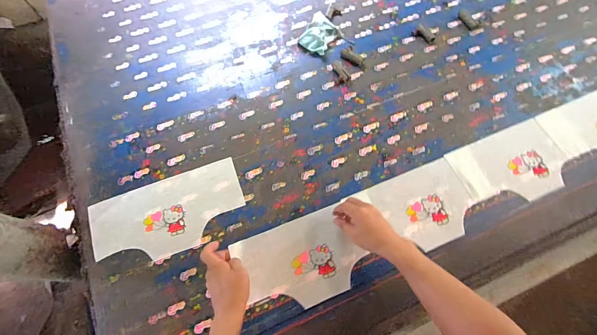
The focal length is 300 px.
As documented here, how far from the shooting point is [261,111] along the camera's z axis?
2.463 feet

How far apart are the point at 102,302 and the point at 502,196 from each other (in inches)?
33.90

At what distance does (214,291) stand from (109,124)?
497mm

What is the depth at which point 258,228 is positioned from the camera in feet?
2.137

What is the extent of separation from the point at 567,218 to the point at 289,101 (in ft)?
2.227

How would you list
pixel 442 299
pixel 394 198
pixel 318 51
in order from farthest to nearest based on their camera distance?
1. pixel 318 51
2. pixel 394 198
3. pixel 442 299

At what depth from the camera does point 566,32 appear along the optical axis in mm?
824

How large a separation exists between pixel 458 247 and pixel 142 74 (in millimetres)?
865

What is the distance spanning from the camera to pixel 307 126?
735 millimetres

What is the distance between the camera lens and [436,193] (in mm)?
669

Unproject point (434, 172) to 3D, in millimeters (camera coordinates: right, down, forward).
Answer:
(305, 12, 685)

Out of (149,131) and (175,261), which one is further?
(149,131)

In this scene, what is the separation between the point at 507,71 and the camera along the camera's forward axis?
2.585 ft

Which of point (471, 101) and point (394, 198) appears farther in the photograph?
point (471, 101)

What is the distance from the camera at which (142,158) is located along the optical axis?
70.8 cm

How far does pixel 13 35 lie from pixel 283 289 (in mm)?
1854

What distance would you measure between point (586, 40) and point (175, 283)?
1.190 metres

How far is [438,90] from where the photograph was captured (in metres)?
0.775

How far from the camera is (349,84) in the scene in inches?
30.83

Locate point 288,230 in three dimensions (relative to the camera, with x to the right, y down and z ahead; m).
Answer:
(-0.022, 0.131, 0.637)

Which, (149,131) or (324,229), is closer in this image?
(324,229)

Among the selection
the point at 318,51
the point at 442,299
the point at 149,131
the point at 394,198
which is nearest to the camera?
the point at 442,299

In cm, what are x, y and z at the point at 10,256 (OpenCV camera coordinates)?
(-52.8, 16.3, 55.9)
